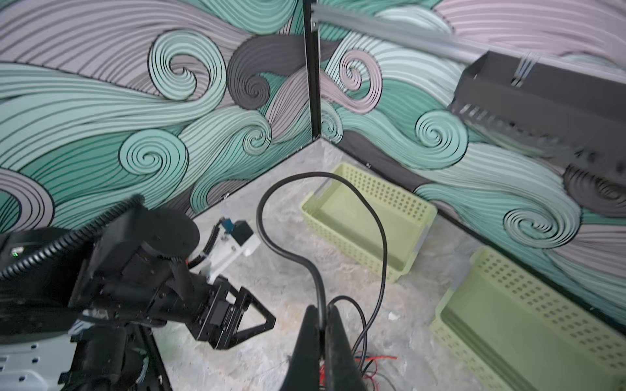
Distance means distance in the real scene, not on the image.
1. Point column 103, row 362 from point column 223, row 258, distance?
They're about 248 millimetres apart.
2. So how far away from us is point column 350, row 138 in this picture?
Depth: 820 millimetres.
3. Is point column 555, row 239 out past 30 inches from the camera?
No.
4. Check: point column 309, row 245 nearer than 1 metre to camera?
Yes.
